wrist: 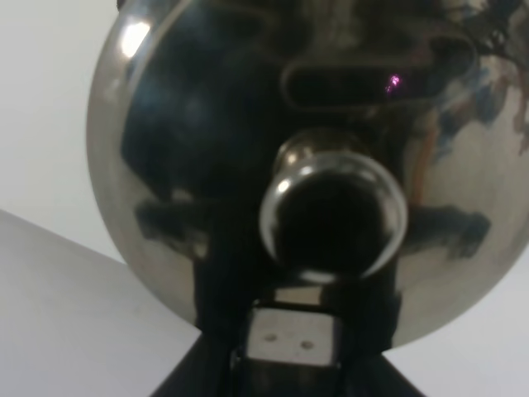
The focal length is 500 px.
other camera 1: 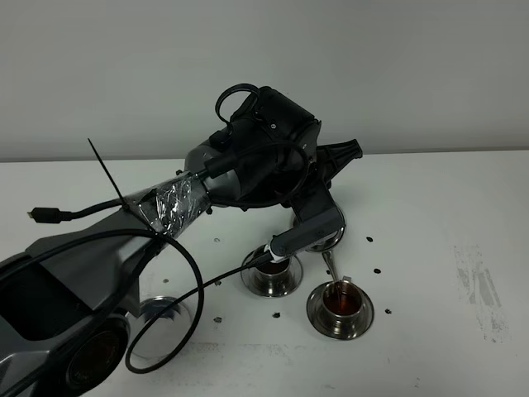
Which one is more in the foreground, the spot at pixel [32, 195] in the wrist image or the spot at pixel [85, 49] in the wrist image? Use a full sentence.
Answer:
Of the spot at pixel [32, 195] in the wrist image and the spot at pixel [85, 49] in the wrist image, the lower depth value goes to the spot at pixel [85, 49] in the wrist image.
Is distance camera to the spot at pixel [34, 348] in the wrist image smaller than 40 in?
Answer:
Yes.
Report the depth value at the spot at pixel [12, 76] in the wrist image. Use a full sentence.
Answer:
Along the camera's viewing axis, the spot at pixel [12, 76] in the wrist image is 11.4 in out.
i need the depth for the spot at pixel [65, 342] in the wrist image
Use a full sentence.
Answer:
In camera coordinates, the spot at pixel [65, 342] in the wrist image has a depth of 16.3 in.
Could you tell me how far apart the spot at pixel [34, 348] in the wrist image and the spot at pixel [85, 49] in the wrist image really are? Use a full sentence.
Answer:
The segment joining the spot at pixel [34, 348] in the wrist image and the spot at pixel [85, 49] in the wrist image has a length of 10.5 in.
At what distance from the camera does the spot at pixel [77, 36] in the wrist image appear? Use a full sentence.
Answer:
The spot at pixel [77, 36] in the wrist image appears at a camera distance of 9.6 in.
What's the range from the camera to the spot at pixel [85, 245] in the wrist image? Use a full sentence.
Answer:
The camera sees the spot at pixel [85, 245] in the wrist image at a depth of 17.0 in.
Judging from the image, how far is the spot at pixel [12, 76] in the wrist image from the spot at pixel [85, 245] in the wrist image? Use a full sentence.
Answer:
Measured point to point, the spot at pixel [12, 76] in the wrist image and the spot at pixel [85, 245] in the wrist image are 7.1 in apart.
